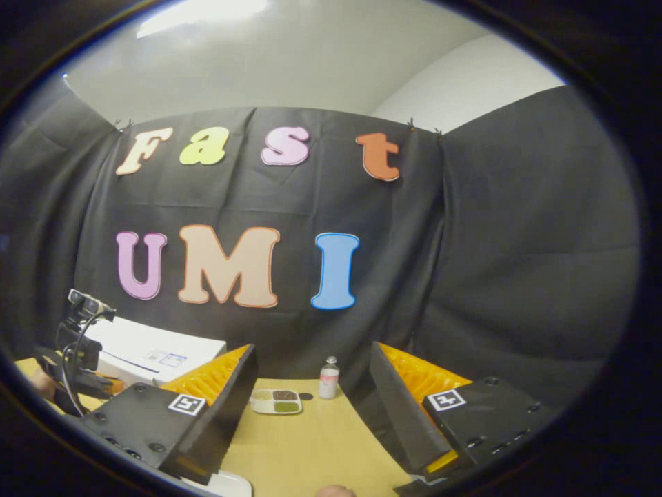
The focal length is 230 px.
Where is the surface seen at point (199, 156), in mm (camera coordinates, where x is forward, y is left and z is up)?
(740, 544, 449)

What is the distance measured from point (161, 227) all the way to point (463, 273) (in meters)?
1.186

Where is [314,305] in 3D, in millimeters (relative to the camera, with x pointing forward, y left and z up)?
(776, 57, -234)

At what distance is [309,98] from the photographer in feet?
5.627

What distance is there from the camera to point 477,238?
0.711m

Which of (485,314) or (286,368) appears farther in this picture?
(286,368)

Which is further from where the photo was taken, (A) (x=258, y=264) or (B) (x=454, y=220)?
(B) (x=454, y=220)

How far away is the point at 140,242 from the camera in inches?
25.17

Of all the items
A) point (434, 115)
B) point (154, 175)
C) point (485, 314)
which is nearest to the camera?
point (485, 314)

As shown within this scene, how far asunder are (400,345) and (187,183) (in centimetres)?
118.4

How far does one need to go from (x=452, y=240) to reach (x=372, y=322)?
1.654ft

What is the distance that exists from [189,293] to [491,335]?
106.6 cm

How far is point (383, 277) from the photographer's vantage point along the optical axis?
841 millimetres

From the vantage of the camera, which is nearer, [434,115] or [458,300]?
[458,300]

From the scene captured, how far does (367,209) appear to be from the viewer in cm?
86.2

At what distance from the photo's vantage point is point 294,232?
0.787 meters

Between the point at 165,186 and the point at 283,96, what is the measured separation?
173.4cm

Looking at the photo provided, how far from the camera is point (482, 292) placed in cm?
63.3

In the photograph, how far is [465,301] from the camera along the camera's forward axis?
27.18 inches

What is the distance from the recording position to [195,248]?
0.698m

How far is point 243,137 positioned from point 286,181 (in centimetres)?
32.1

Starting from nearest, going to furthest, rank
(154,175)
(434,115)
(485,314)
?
1. (485,314)
2. (154,175)
3. (434,115)

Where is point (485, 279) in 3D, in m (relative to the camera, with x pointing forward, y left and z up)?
(0.638, -0.547, -0.117)
